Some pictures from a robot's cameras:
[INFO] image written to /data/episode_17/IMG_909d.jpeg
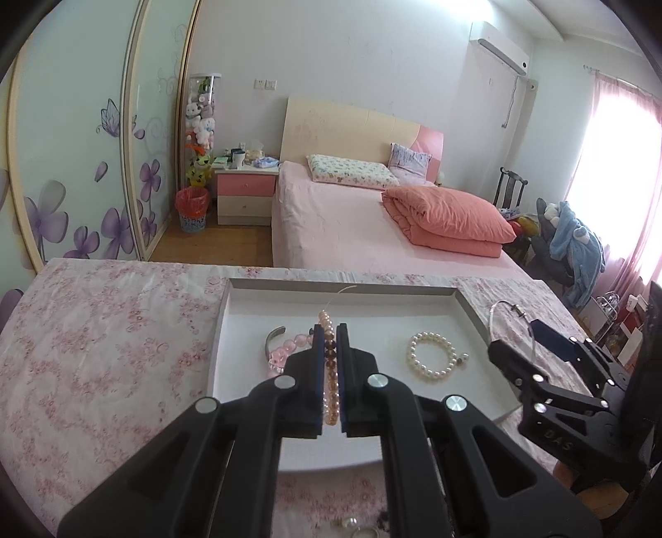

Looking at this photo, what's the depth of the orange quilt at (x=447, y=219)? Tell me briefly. The depth is 1.119 m.
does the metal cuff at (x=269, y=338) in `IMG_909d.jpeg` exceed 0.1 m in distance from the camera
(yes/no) yes
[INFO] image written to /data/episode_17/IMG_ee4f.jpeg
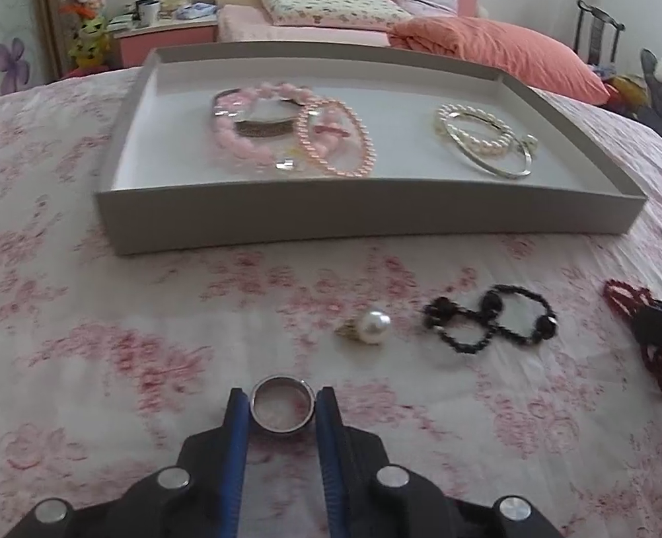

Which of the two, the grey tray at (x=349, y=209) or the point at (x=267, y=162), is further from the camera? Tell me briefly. The farther one is the point at (x=267, y=162).
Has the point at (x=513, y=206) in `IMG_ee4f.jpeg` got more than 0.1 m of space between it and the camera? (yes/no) yes
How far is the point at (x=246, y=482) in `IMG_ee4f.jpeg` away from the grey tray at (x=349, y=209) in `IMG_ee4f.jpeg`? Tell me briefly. I get 0.114 m.
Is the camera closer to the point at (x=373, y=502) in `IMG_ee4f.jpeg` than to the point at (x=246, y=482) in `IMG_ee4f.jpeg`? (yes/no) yes
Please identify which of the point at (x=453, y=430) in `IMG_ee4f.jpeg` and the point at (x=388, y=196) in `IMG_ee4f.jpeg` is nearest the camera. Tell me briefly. That's the point at (x=453, y=430) in `IMG_ee4f.jpeg`.
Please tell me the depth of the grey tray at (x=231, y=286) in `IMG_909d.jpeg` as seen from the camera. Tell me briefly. 0.281 m.
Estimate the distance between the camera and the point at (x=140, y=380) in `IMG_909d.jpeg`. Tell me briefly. It's roughly 0.180 m from the lens.
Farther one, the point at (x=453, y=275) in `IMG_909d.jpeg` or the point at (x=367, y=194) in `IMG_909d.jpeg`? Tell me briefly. That would be the point at (x=367, y=194) in `IMG_909d.jpeg`.
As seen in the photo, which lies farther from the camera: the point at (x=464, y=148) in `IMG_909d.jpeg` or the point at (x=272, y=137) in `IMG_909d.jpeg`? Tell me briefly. It's the point at (x=464, y=148) in `IMG_909d.jpeg`.
